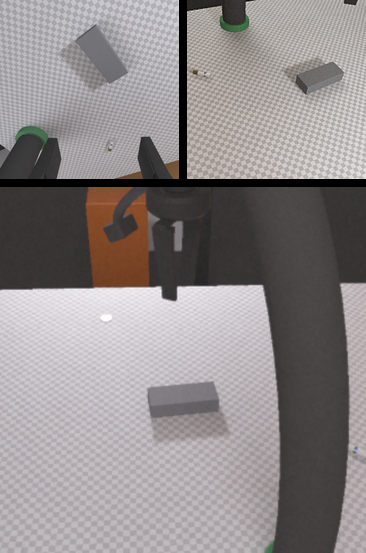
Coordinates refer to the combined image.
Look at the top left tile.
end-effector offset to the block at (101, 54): 0.01 metres right, 0.01 metres up, 0.20 metres forward.
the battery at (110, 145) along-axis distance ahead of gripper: 0.22 metres.
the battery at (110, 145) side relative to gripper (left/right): Right.
